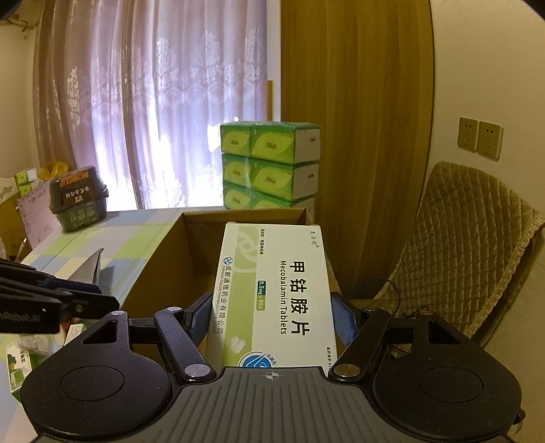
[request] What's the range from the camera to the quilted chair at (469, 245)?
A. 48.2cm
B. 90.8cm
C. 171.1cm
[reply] A.
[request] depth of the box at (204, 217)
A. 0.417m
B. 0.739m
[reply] A.
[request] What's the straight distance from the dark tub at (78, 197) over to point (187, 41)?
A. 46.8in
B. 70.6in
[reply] A.
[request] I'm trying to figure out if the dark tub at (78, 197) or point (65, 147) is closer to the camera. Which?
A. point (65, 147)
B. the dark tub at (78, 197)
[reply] B.
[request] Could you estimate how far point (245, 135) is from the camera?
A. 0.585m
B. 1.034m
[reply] A.
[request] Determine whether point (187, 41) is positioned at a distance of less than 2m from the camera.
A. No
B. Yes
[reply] B.
